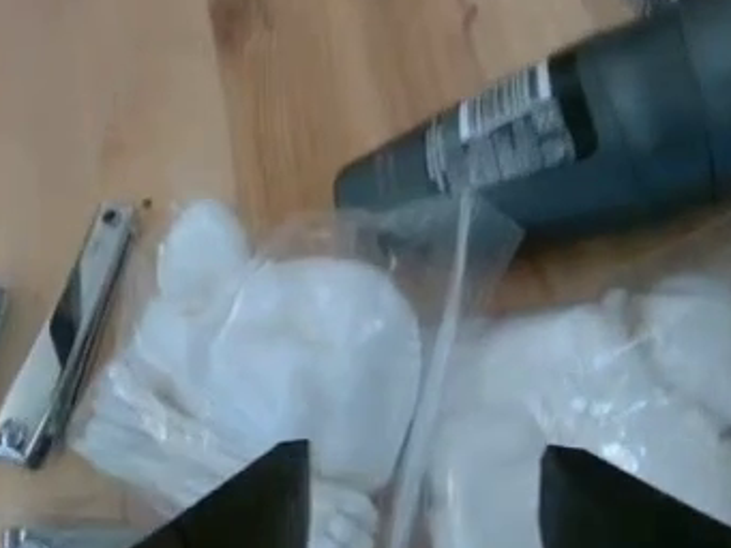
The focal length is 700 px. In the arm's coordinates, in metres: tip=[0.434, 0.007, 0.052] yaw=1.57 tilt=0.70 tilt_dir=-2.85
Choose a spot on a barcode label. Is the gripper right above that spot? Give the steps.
Barcode label: at (502, 105)
Going straight down, the gripper lands at: (455, 491)
Error right in the picture ≈ 0.015 m
Error up in the picture ≈ 0.084 m
Picture right, in the arm's axes = (cos(yaw), sin(yaw)) = (cos(1.57), sin(1.57)) = (0.001, 1.000)
Picture up, in the arm's axes = (-sin(yaw), cos(yaw)) = (-1.000, 0.001)
Move = error right × picture right + error up × picture up = 0.015 × (0.001, 1.000) + 0.084 × (-1.000, 0.001) = (-0.084, 0.015) m
New position = tip + move = (0.434, 0.007) + (-0.084, 0.015) = (0.350, 0.022) m
Distance to move = √((-0.084)² + 0.015²) = 0.085 m
Lined up (within 0.02 m)? 0.085 ≥ 0.02, so no
